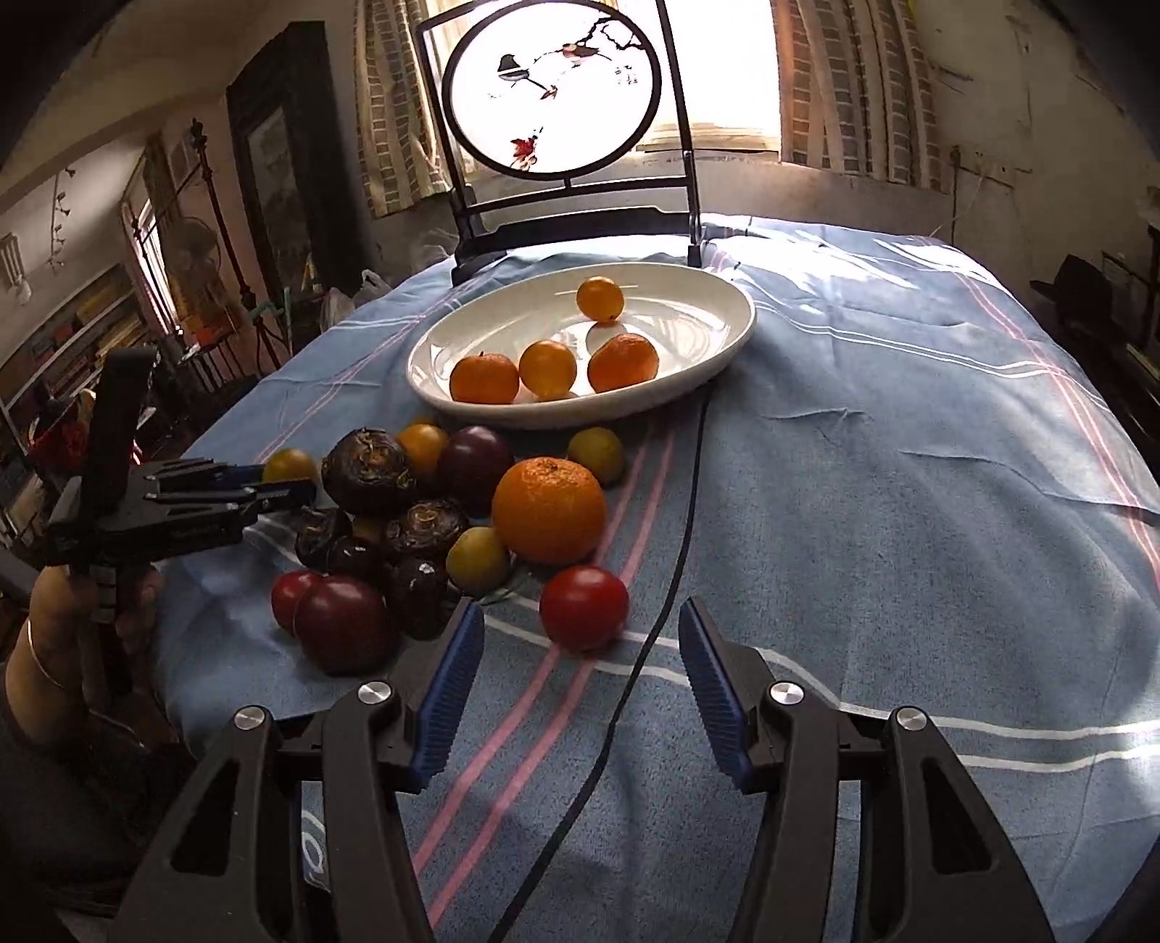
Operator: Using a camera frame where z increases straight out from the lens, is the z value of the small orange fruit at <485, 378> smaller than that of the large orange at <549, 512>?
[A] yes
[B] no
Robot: B
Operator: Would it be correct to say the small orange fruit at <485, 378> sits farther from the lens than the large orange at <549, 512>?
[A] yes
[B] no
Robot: A
